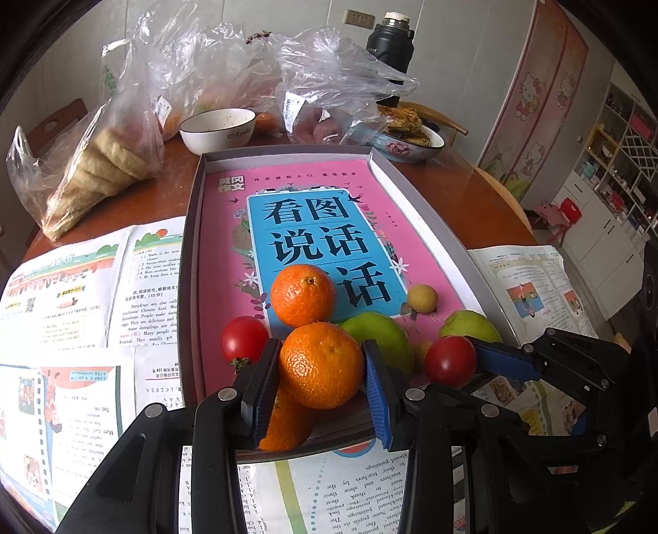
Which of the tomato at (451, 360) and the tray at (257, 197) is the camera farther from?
tray

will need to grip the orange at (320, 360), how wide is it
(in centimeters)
3.6

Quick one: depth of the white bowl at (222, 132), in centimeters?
26.6

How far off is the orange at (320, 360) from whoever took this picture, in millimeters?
98

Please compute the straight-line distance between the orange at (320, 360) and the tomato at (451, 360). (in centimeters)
6.7

